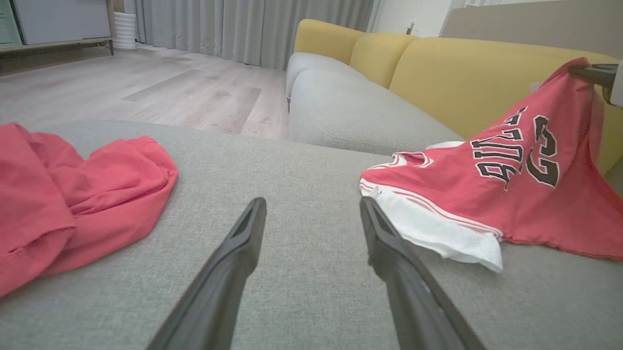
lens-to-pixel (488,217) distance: 28 cm
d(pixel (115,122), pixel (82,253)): 29 cm
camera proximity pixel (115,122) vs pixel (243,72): pixel (115,122)
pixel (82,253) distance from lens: 15 cm
